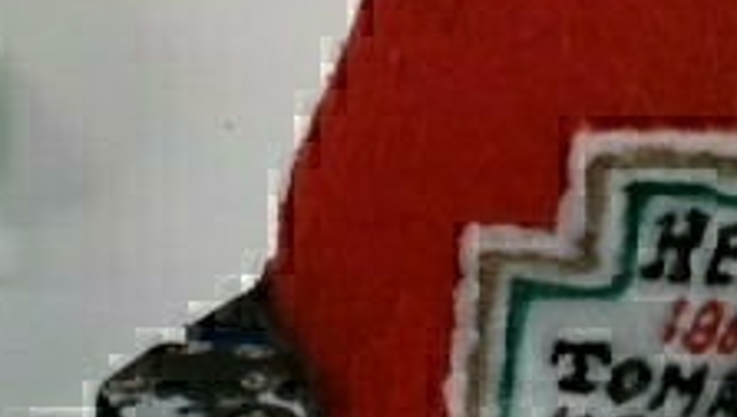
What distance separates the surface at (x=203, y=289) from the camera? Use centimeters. The depth is 38.3 centimeters.
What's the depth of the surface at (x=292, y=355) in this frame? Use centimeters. About 12.9 centimeters from the camera.
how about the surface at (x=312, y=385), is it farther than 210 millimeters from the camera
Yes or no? No
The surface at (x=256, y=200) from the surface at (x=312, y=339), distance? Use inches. roughly 10.3 inches
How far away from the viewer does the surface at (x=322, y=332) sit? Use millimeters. Looks like 125 millimeters.
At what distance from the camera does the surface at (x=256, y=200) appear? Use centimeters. Depth: 38.6 centimeters.
